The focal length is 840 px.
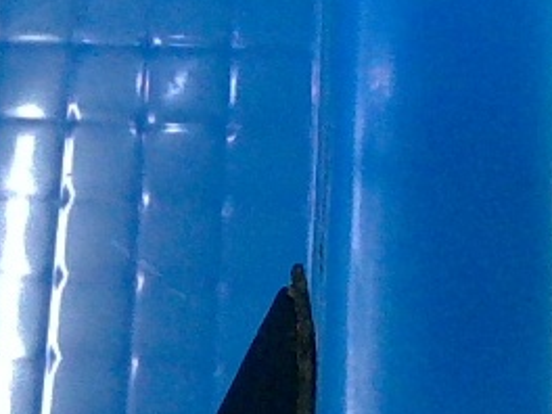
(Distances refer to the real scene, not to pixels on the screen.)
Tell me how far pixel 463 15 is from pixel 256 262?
0.535 feet

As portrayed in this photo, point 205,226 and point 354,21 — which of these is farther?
point 205,226

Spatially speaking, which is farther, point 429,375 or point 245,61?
point 245,61

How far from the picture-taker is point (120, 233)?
21.2cm

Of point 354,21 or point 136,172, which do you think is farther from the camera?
point 136,172

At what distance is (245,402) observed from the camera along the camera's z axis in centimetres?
7.1

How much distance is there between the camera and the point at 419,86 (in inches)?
2.44

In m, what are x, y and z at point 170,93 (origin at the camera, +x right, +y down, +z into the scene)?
(-0.027, -0.030, 0.215)

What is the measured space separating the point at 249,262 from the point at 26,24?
86mm

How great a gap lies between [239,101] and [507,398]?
165mm

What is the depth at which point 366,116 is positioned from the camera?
6.2 cm

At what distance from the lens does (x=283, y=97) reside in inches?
8.82

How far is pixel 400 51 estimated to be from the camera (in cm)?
6.2

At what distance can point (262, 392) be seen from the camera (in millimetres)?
72

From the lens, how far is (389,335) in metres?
0.063

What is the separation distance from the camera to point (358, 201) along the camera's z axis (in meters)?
0.063

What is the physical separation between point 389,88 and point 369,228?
0.011 metres

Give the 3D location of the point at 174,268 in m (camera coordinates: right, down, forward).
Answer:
(-0.026, 0.015, 0.215)

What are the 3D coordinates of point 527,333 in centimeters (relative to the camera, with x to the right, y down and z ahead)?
(1.8, 0.9, 6.2)
